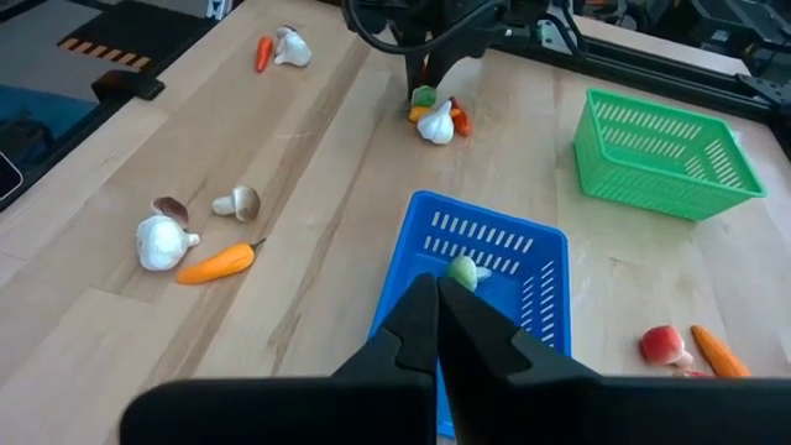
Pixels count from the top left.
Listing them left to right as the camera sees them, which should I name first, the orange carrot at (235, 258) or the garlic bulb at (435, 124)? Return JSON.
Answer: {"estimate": "the orange carrot"}
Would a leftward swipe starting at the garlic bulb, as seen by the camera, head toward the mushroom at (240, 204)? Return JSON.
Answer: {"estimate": "yes"}
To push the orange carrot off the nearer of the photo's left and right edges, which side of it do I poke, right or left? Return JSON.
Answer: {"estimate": "right"}
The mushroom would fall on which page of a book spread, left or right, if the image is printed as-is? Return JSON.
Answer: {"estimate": "left"}
